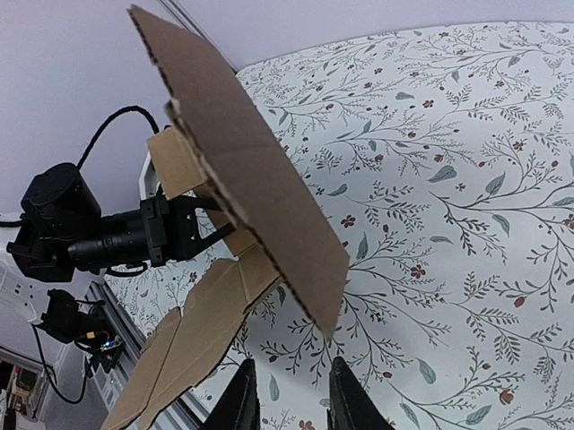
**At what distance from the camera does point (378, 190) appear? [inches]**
13.6 inches.

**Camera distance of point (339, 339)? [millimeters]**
278 millimeters.

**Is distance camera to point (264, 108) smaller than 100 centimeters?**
Yes.

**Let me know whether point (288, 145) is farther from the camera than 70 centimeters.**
No.

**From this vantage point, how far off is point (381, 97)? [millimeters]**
428 millimeters.

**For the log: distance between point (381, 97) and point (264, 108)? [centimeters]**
26.9 centimeters.

